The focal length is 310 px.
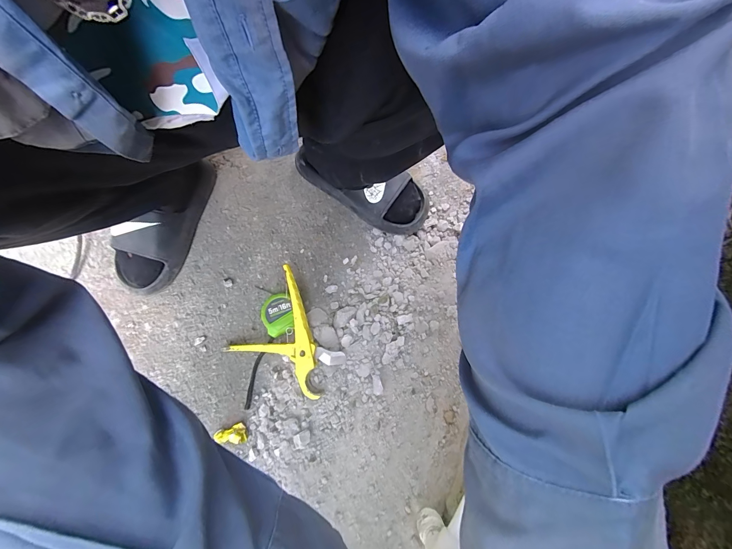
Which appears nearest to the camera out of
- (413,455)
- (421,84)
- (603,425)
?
(603,425)

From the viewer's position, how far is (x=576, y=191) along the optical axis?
0.112m

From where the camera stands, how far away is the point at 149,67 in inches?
9.00

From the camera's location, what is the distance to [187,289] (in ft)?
1.745

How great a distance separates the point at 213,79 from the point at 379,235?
353 millimetres

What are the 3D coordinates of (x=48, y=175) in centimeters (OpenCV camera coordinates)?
(-27.1, -8.4, 26.5)

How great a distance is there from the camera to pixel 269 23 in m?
0.150

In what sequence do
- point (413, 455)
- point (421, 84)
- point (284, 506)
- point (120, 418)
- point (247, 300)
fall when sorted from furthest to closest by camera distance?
1. point (247, 300)
2. point (413, 455)
3. point (284, 506)
4. point (120, 418)
5. point (421, 84)

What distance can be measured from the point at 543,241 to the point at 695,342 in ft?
0.187

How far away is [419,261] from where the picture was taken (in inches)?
20.31

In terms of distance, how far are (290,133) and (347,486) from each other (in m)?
0.455

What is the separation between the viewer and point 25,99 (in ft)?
0.570

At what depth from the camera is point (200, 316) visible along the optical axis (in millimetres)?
518

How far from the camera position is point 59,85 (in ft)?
0.560

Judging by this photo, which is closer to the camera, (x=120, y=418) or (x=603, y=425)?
(x=603, y=425)

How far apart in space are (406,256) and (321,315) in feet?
0.581

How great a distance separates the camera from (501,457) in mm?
126

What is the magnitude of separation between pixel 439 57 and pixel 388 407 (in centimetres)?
44.9

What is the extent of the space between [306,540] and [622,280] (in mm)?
247

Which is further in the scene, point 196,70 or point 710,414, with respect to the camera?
point 196,70

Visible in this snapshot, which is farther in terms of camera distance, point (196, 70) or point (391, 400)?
point (391, 400)

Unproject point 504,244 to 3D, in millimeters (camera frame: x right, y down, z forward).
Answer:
(63, -13, 140)

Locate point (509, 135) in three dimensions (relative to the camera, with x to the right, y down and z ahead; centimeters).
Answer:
(6.1, -5.9, 13.2)
